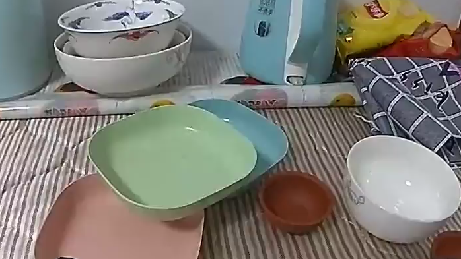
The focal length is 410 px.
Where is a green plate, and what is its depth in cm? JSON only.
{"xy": [172, 159], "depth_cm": 40.0}
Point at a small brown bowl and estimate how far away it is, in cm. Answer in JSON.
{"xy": [297, 201], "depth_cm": 40.4}
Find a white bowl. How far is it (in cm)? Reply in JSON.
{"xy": [403, 192], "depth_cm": 41.0}
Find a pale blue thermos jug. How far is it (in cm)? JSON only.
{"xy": [10, 61], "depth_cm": 47.5}
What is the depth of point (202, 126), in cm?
42.2
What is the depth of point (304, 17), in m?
0.47
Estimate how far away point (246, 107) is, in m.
0.49
